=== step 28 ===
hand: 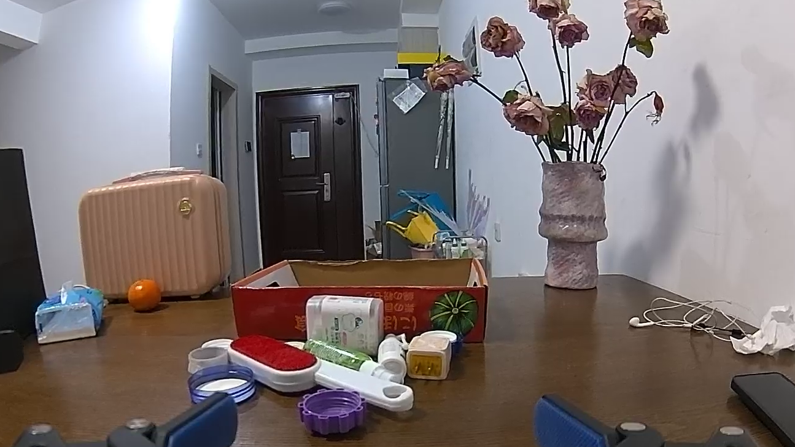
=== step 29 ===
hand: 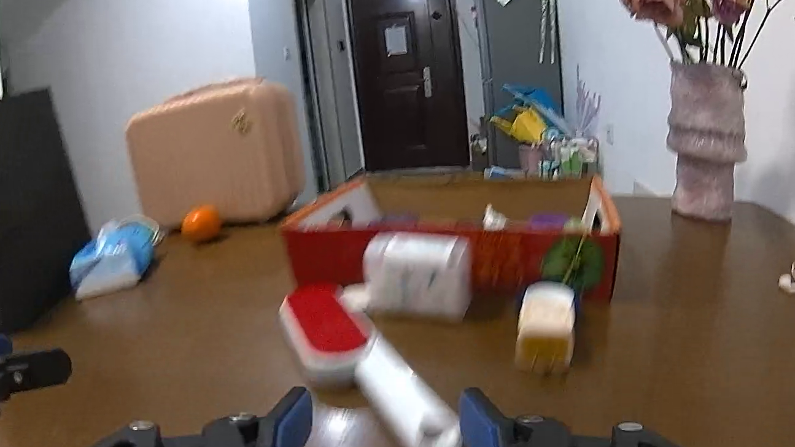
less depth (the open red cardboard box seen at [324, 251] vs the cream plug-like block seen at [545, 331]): The cream plug-like block
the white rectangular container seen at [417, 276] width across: 93 mm
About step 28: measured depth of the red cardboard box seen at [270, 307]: 569 mm
